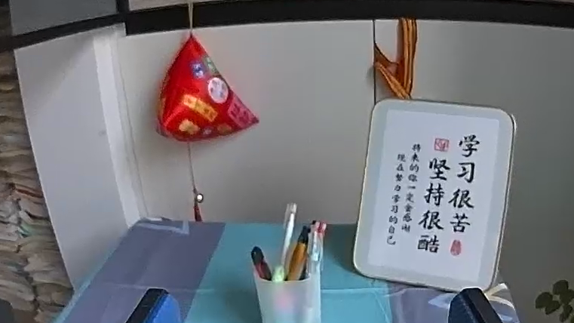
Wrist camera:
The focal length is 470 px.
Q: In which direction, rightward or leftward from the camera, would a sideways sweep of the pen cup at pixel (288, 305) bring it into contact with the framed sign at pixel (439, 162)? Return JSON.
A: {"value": "rightward"}
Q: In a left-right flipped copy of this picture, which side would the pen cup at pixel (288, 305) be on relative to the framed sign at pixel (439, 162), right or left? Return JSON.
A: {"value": "right"}
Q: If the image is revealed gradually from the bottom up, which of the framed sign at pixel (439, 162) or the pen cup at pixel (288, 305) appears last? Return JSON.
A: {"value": "the framed sign"}
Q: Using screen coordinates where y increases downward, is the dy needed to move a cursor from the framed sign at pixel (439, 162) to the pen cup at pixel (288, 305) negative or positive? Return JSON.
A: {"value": "positive"}
